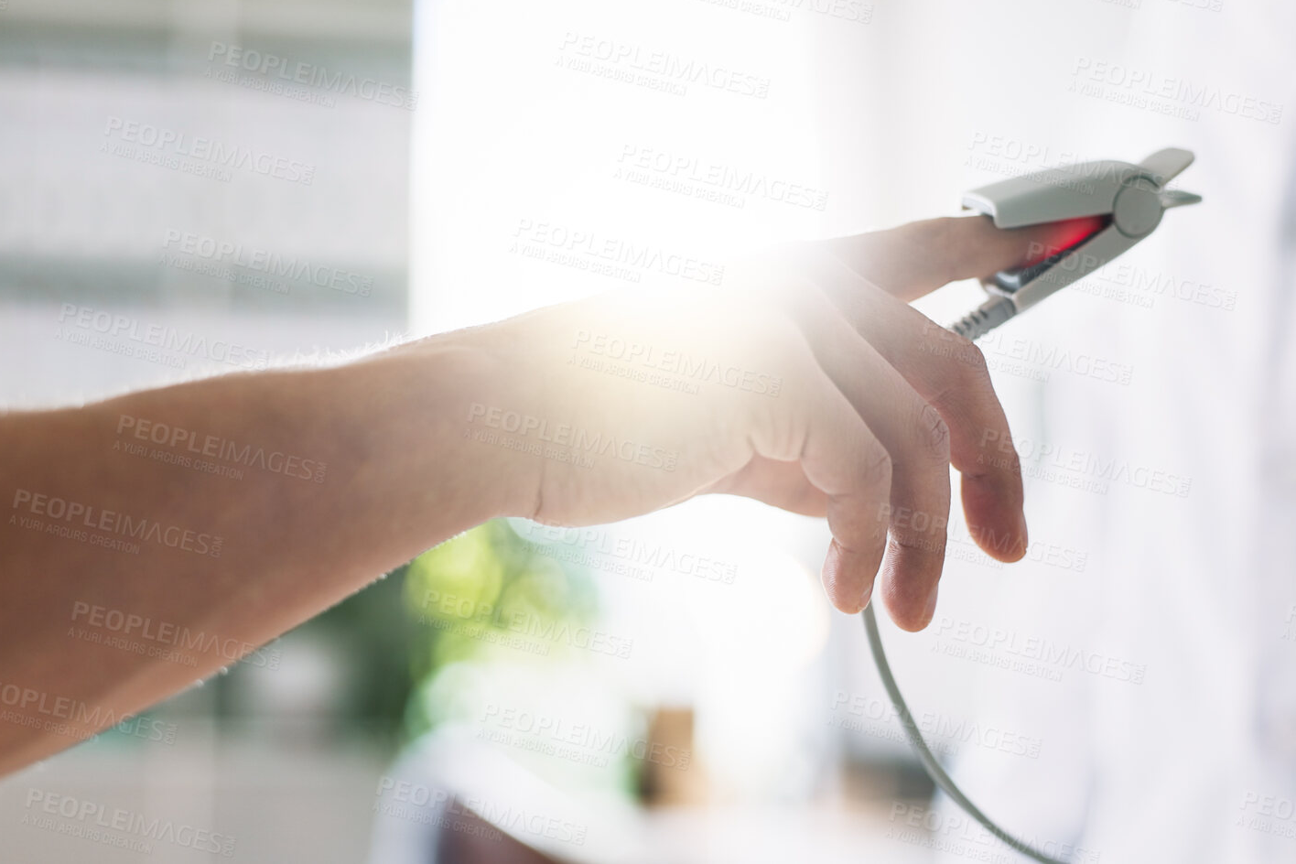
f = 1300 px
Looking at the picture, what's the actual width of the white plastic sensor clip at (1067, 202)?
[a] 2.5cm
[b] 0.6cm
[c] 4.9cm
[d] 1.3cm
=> a
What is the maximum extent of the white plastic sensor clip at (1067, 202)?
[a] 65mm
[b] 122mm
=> a
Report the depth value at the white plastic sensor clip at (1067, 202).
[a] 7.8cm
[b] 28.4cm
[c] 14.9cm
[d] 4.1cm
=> b
